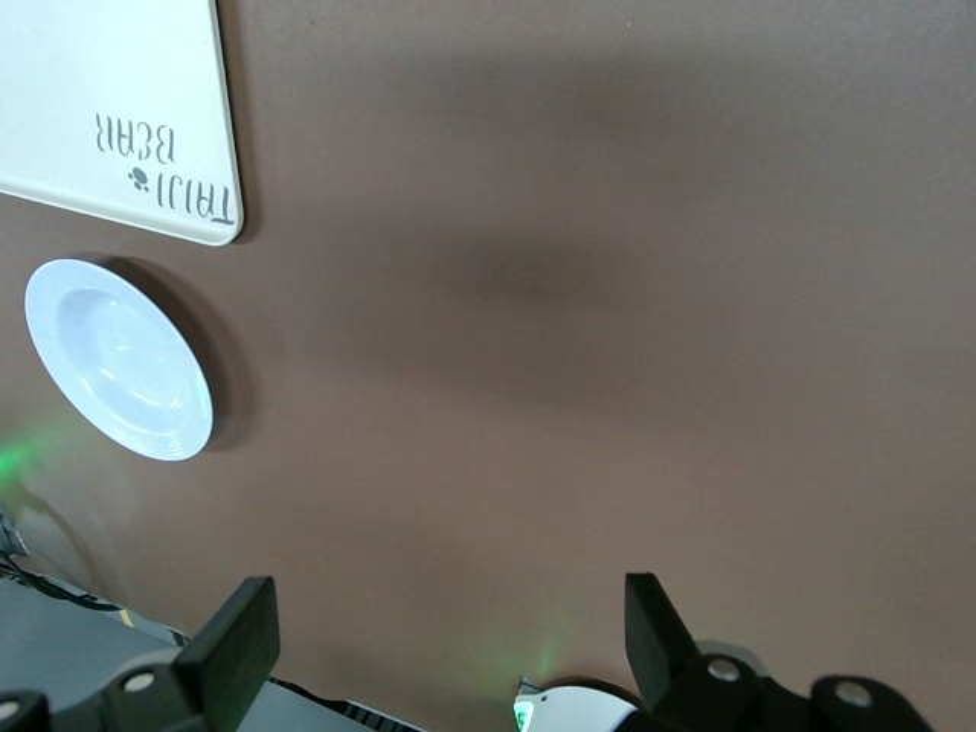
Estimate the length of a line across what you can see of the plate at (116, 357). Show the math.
Actual size ≈ 21.8 cm
Opposite edges: (37, 270), (200, 449)
Apparent size = √((200 − 37)² + (449 − 270)²) = 242 px
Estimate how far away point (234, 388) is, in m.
0.571
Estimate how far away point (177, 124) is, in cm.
43.9
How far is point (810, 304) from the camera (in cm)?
34.4
